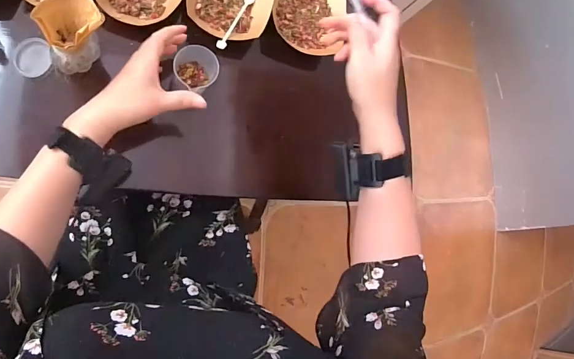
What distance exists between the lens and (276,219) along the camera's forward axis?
1.197 meters

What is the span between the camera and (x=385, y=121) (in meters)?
0.378

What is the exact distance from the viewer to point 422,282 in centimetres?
40.3

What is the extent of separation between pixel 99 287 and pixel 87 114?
21.6 cm

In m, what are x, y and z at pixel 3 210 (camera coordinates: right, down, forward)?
(-0.260, 0.038, 0.280)

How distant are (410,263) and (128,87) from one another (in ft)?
1.190

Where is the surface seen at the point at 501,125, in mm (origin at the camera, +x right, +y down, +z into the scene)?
(1171, -229, 1765)

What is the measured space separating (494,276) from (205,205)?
5.587ft

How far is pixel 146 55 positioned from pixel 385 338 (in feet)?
1.294

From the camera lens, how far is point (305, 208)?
1259 mm

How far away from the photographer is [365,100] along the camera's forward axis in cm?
37.1

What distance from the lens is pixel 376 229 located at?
1.295ft

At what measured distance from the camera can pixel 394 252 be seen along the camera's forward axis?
15.48 inches

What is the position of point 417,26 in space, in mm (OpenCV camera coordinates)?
(661, -683, 1622)

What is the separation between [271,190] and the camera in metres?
0.649

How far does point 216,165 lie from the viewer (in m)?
0.590
